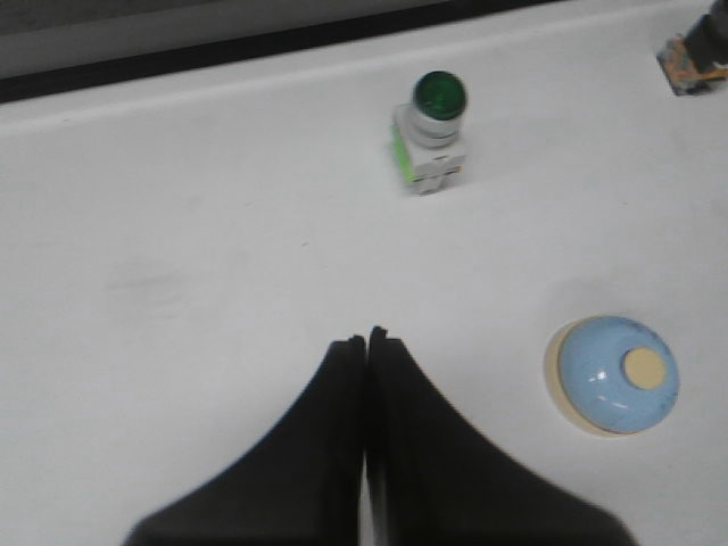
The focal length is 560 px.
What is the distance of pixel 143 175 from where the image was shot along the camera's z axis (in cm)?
31.2

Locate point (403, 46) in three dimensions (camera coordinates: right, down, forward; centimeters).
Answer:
(2.5, -13.0, 36.2)

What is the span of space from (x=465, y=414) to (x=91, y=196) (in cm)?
23.1

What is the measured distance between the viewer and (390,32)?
1.192ft

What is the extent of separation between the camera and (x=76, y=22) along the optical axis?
27.2cm

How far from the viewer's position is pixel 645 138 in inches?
14.09

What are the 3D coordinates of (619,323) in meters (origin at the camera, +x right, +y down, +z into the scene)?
(0.128, 0.038, 0.284)

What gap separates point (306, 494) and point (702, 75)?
388 mm

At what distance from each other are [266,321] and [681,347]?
0.229 m

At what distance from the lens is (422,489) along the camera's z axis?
0.064m

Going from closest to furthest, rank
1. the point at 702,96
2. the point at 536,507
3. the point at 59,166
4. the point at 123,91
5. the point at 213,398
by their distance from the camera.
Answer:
the point at 536,507 < the point at 213,398 < the point at 59,166 < the point at 123,91 < the point at 702,96

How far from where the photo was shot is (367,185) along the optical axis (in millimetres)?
326

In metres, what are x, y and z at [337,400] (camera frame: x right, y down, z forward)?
(-0.005, 0.025, 0.092)

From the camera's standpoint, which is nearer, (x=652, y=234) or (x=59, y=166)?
(x=59, y=166)

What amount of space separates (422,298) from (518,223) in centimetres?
7.5

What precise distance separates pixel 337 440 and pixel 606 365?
0.228 meters

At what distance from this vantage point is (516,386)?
0.296m

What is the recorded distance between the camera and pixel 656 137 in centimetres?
35.9

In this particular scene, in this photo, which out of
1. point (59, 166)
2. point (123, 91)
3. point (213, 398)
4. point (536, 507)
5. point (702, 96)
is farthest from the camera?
point (702, 96)

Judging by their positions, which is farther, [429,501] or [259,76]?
[259,76]

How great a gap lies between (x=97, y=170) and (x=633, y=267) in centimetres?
30.9

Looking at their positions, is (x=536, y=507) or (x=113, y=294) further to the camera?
(x=113, y=294)

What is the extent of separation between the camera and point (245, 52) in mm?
345
